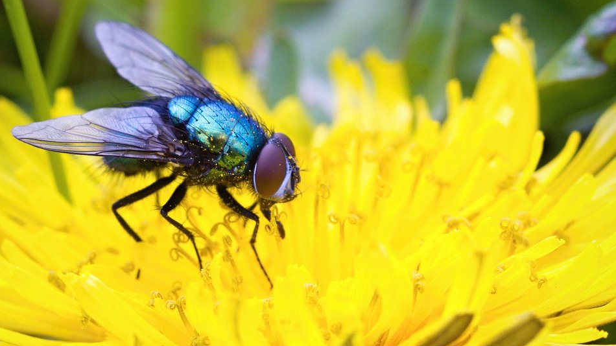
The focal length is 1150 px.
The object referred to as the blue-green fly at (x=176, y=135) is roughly 1.0 cm long.
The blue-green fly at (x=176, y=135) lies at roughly 4.3 cm from the camera.
